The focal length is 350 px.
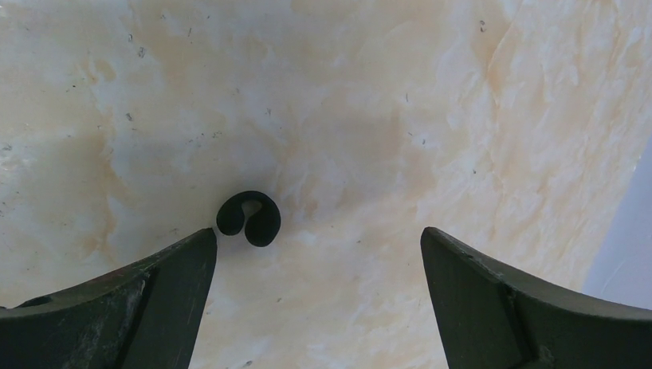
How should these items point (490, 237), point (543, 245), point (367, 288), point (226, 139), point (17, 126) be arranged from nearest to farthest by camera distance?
point (17, 126)
point (226, 139)
point (367, 288)
point (490, 237)
point (543, 245)

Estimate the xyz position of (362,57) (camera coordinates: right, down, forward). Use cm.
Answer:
(1.6, -5.6, 15.3)

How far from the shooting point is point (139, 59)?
11.5cm

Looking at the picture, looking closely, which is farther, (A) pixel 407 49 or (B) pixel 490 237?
(B) pixel 490 237

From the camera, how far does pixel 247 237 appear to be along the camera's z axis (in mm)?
159

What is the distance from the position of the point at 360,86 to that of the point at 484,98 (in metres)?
0.09

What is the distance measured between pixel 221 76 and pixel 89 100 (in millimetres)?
44

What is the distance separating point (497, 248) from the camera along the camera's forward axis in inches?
10.80

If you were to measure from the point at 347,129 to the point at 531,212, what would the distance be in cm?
20.0

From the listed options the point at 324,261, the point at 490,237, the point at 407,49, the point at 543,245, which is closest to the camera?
the point at 407,49

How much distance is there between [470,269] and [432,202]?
11.8 centimetres

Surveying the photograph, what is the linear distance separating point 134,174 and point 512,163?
0.757 ft

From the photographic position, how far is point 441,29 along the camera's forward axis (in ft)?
0.55

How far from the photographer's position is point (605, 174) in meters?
0.32

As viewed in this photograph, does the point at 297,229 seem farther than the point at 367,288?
No

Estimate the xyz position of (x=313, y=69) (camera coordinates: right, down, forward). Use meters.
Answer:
(-0.005, -0.048, 0.144)

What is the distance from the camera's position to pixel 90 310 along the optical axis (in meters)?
0.07

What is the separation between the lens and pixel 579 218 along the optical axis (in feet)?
1.07

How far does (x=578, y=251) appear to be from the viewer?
35.7cm

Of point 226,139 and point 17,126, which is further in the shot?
point 226,139

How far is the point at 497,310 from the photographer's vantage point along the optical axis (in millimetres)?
85

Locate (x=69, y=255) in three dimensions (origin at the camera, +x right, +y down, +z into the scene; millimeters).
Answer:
(-96, 27, 127)

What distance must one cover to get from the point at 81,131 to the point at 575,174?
0.34 meters
